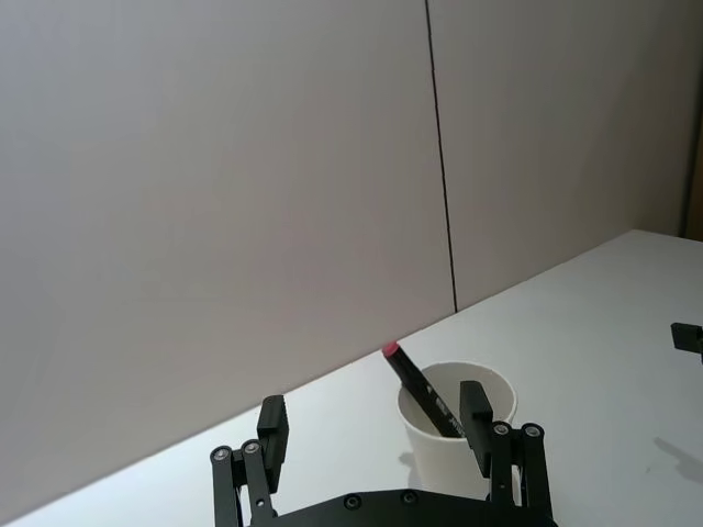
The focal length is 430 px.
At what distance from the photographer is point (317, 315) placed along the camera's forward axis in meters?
0.51

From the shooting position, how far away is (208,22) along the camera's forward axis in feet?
1.30

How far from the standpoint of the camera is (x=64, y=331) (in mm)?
386

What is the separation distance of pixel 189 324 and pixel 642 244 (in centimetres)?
73.2

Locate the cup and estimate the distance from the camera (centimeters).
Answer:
(448, 466), 27.9 centimeters

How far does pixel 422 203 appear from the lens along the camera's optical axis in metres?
0.55

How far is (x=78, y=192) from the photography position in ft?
1.22

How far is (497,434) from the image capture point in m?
0.16

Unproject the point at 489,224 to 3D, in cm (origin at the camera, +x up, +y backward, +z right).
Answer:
(4.6, -61.0, 19.2)

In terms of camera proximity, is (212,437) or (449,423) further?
(212,437)

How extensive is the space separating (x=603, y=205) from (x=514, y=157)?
0.782 feet

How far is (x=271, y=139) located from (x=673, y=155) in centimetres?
76.8

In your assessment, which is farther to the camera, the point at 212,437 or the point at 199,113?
the point at 212,437

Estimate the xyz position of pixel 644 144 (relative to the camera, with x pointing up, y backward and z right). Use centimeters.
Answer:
(19.6, -74.4, 50.5)

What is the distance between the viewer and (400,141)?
518 millimetres

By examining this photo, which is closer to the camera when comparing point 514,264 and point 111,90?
point 111,90

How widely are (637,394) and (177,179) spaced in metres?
0.50

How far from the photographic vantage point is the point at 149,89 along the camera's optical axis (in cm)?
38.3

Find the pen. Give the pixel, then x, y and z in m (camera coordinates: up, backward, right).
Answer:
[423,392], at (-0.100, -0.318, 0.052)
